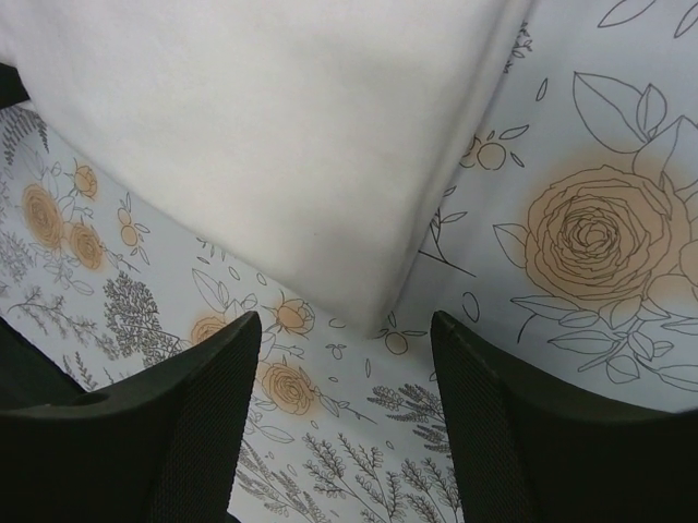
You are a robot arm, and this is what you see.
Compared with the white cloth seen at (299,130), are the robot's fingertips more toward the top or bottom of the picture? bottom
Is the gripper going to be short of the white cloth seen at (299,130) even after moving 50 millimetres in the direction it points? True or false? false
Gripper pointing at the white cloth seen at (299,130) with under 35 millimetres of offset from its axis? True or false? false
